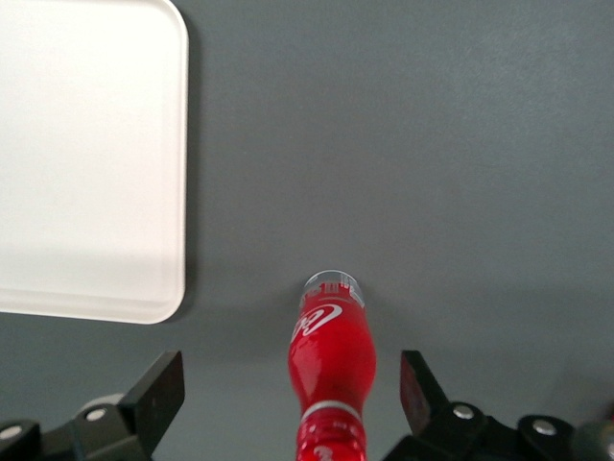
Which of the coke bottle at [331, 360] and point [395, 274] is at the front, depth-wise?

Between the coke bottle at [331, 360] and point [395, 274], the one that comes first in depth is the coke bottle at [331, 360].

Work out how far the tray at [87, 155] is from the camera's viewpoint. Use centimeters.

The z-distance from the camera to the tray at [87, 155] is 31 centimeters.

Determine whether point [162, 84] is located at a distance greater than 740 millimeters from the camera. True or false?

False

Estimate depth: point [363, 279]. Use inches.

Along the camera's viewing axis, point [363, 279] is 13 inches out.

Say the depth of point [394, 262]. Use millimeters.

From the lens, point [394, 262] is about 316 millimeters away.

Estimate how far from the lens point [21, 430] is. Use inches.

Looking through the camera, point [21, 430] is about 4 inches away.

